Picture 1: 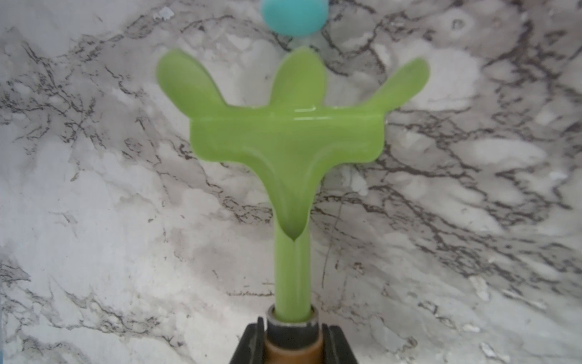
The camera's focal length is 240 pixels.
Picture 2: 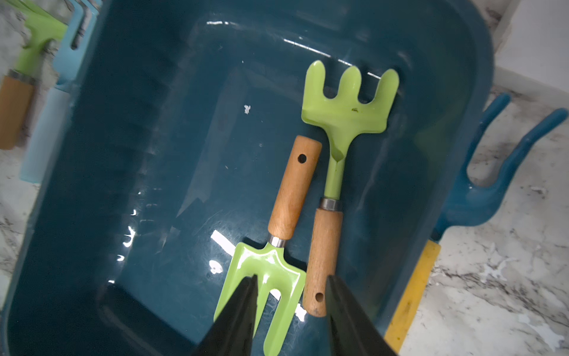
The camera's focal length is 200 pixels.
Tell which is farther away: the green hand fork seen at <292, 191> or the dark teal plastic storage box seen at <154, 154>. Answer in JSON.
{"value": "dark teal plastic storage box"}
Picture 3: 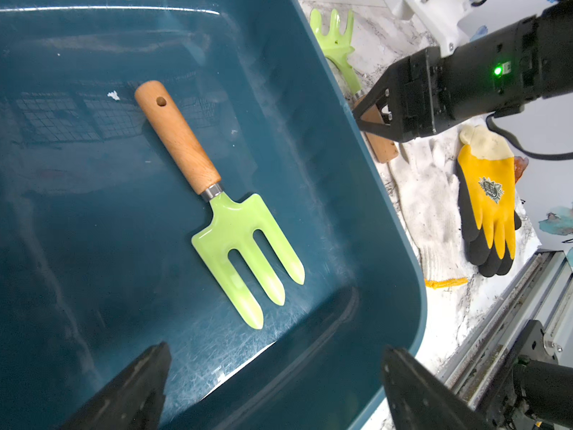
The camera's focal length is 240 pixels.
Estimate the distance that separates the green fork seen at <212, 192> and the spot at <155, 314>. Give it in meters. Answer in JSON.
{"value_m": 0.093}
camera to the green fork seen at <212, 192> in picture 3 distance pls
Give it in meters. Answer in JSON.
{"value_m": 0.192}
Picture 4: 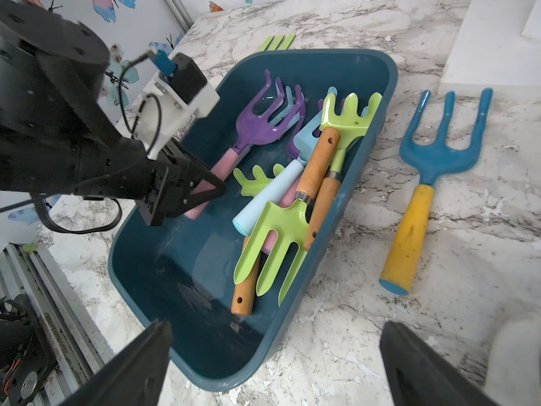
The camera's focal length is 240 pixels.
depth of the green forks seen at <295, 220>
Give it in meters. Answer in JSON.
{"value_m": 0.260}
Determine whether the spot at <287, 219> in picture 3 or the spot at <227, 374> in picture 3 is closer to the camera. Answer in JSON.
{"value": "spot at <227, 374> in picture 3"}
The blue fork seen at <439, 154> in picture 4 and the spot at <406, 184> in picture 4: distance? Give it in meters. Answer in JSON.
{"value_m": 0.041}
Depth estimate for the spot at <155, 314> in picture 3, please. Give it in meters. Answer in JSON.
{"value_m": 0.165}
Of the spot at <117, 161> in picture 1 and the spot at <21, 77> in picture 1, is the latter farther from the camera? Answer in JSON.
{"value": true}
